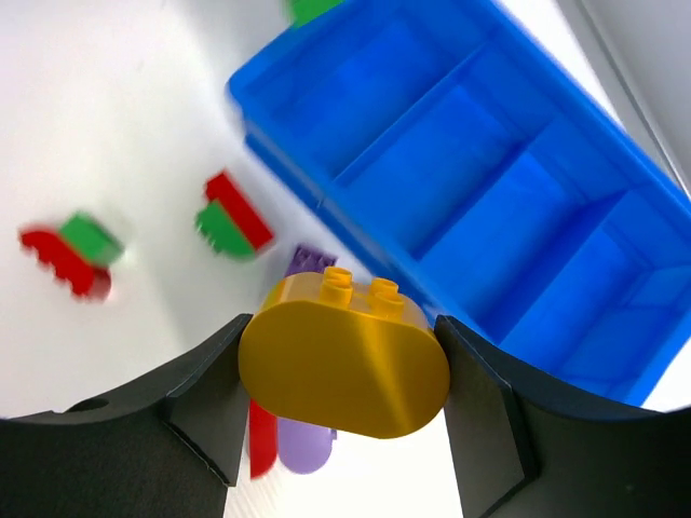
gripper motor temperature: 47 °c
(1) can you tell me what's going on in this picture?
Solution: a black gripper is holding a shiny yellow toy block over a white surface, with red, green and purple blocks and a blue divided bin nearby.
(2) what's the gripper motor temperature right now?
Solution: the gripper motor is at 47 °c.
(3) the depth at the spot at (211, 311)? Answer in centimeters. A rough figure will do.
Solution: 33
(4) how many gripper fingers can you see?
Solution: there are two gripper fingers.
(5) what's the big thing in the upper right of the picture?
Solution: it's a blue plastic bin split into compartments.
